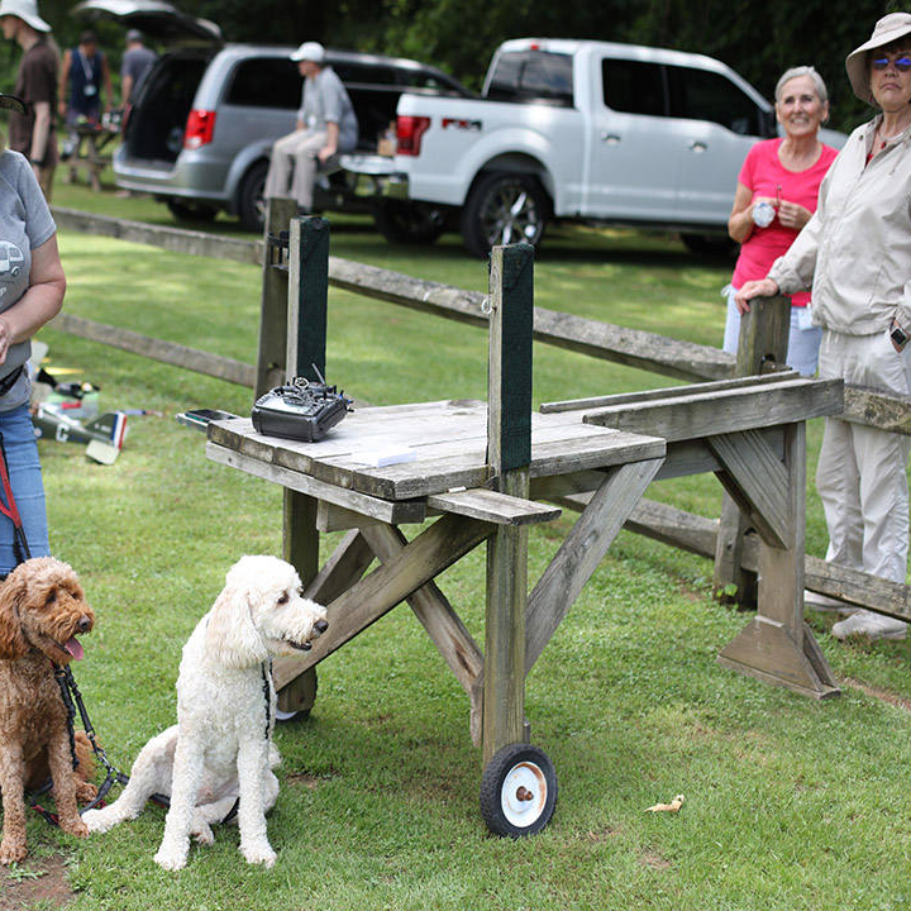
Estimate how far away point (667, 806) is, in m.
3.90
